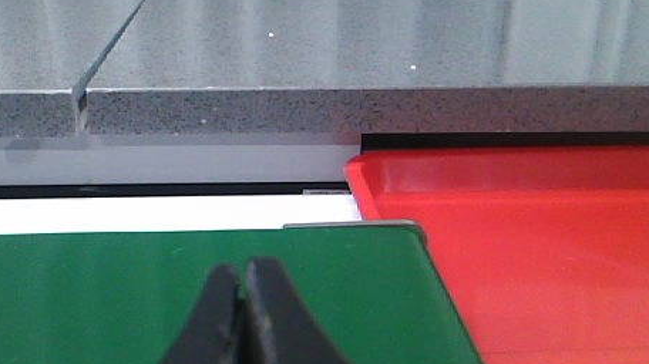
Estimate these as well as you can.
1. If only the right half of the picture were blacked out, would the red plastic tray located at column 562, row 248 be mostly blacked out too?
yes
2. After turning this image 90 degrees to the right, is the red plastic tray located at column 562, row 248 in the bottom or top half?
bottom
